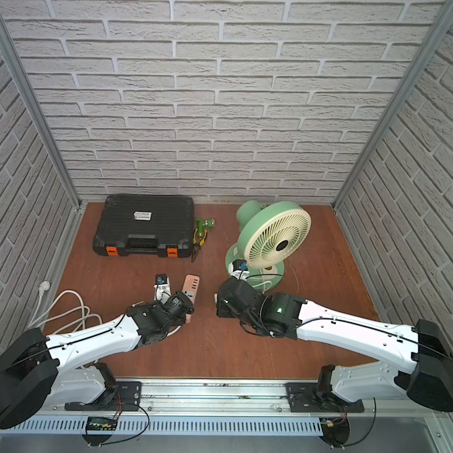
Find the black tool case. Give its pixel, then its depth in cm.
(126, 225), 105.3 cm
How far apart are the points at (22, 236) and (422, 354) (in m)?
1.02
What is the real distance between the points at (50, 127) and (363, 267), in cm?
130.3
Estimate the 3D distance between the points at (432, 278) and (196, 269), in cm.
70.6
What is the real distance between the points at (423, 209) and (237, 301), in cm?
65.5
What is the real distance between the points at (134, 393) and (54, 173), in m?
0.84
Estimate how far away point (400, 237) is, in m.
0.89
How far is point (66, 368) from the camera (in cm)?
44.8
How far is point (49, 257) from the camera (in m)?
1.06
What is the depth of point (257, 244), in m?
0.77
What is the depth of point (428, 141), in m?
0.79
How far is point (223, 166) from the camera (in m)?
1.12
